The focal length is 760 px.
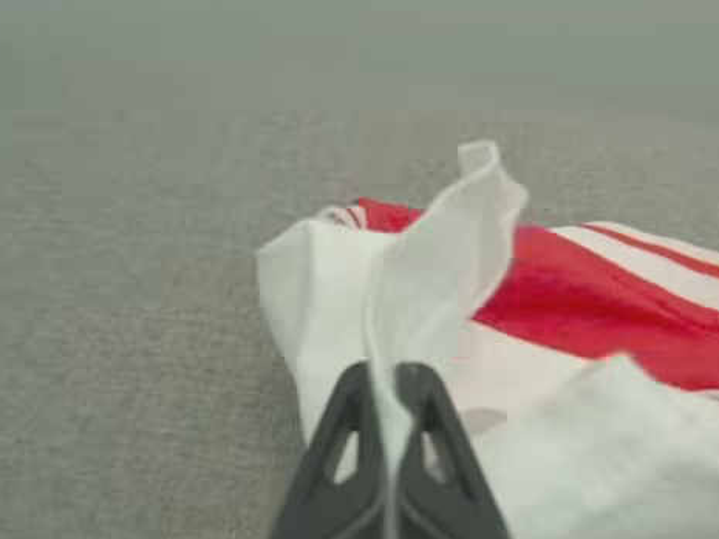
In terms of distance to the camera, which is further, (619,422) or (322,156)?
(322,156)

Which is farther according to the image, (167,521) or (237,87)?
(237,87)

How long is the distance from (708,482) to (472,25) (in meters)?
0.580

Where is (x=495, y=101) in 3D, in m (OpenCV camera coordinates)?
(0.063, -0.077, 0.356)

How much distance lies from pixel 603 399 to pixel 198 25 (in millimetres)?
630

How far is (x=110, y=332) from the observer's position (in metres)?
0.207

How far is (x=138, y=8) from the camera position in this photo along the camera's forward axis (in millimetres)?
685

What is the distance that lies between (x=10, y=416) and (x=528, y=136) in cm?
23.3

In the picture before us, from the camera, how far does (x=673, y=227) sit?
0.273 m

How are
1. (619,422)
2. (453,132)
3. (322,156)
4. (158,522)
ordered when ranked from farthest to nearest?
(453,132) → (322,156) → (158,522) → (619,422)

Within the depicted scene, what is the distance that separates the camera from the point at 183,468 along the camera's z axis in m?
0.173

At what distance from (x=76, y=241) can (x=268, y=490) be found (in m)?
0.113

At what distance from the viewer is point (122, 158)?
0.280 metres

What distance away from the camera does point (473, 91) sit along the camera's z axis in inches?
14.23

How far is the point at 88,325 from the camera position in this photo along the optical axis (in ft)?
0.683

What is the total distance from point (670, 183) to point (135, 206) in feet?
0.671

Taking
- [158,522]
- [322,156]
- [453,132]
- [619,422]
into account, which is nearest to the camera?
[619,422]

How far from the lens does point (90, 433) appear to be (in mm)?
179

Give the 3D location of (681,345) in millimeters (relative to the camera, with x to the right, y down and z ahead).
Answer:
(80, 19, 187)

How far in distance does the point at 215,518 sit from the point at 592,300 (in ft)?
0.352

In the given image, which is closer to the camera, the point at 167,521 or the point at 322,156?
the point at 167,521

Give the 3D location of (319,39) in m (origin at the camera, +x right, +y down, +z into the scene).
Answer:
(-0.035, -0.199, 0.676)

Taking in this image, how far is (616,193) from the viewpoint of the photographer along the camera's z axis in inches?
11.38
